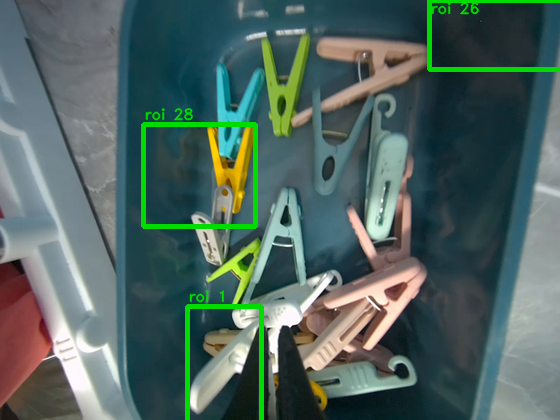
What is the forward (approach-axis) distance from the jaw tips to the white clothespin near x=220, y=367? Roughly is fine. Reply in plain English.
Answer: 1 centimetre forward.
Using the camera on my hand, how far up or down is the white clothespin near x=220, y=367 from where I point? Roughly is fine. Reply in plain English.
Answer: Approximately 4 centimetres down.
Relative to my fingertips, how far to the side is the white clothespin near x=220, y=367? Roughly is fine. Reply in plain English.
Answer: Just about 3 centimetres left.
